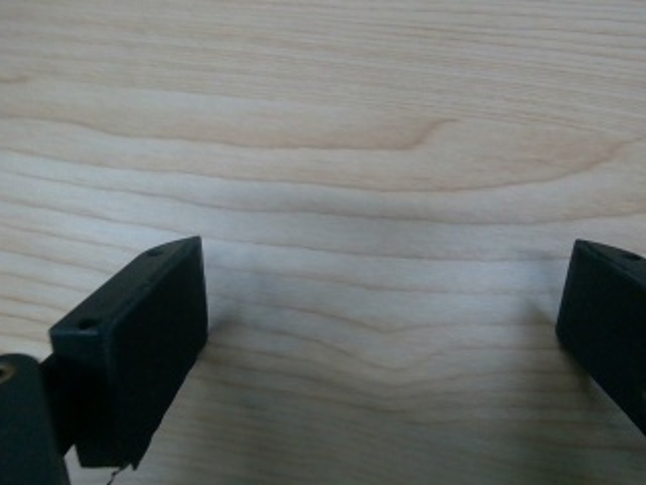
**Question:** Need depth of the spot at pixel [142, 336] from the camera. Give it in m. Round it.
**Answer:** 0.07

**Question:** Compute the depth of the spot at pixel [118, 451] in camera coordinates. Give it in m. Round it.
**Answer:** 0.06

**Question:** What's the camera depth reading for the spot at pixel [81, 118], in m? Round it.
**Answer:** 0.14

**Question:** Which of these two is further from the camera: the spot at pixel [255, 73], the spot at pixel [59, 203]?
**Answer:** spot at pixel [255, 73]

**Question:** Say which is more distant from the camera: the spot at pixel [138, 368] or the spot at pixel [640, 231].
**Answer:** spot at pixel [640, 231]

